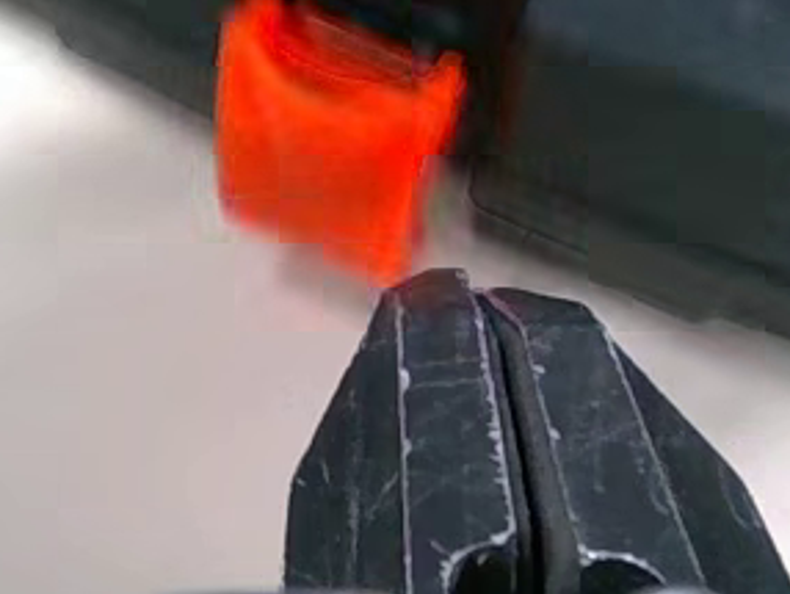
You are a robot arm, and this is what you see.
What's the latch near (332, 128)'s width? Reply in plain English. -> Something like 2.9 centimetres.
Where along the depth axis is the latch near (332, 128), counting from the camera? Reply in plain English. -> I'd say 12.8 centimetres.
